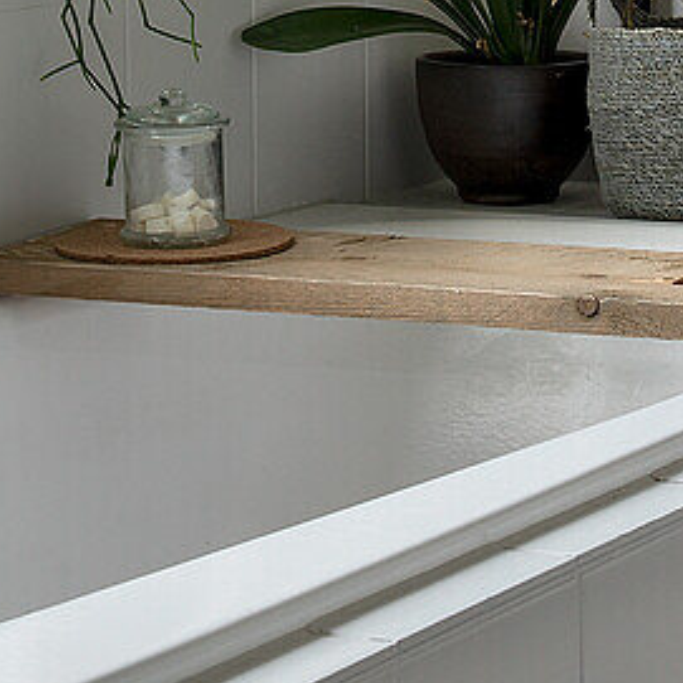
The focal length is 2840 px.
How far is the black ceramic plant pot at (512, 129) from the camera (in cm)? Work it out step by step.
Opposite edges: (419, 119), (589, 119)
Actual span ≈ 18.0 cm
Span in pixels = 589 − 419 = 170 px
Depth = focal length × actual span ÷ span in pixels = 2840 × 18.0 ÷ 170 = 300.7 cm
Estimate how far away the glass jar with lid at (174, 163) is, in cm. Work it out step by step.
Opposite edges: (174, 95), (174, 249)
Actual span ≈ 13.9 cm
Span in pixels = 249 − 95 = 154 px
Depth = focal length × actual span ÷ span in pixels = 2840 × 13.9 ÷ 154 = 256.3 cm
